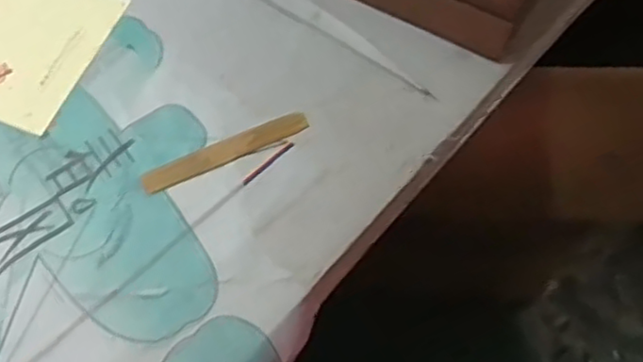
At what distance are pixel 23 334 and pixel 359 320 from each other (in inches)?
23.11

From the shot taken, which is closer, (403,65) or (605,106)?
(403,65)

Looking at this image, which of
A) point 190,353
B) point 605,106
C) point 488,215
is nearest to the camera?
point 190,353

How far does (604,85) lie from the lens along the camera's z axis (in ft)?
2.200

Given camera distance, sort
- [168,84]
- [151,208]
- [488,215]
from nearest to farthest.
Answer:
1. [151,208]
2. [168,84]
3. [488,215]

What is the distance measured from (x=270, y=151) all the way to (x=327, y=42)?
127 millimetres

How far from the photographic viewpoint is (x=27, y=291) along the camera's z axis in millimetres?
465

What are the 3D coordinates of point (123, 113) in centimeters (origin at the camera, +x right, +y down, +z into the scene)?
(-17.0, -5.8, 54.9)

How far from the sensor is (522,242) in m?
0.868

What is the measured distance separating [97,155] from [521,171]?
46.5cm

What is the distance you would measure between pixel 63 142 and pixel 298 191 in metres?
0.202

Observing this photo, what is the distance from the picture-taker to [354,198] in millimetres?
533

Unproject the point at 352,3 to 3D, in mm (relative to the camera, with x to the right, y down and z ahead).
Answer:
(27, -169, 630)

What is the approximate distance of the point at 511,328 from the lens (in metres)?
1.004

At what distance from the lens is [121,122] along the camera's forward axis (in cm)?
54.4

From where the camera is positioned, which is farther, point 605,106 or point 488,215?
point 488,215

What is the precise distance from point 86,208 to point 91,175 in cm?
3.1

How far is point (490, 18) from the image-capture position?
57.3cm

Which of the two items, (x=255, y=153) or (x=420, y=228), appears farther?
(x=420, y=228)

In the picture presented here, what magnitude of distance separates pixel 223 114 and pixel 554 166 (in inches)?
14.87

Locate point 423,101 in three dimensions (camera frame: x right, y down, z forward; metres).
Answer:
(0.085, -0.069, 0.584)

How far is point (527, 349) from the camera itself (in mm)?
1029

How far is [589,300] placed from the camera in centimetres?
117.7
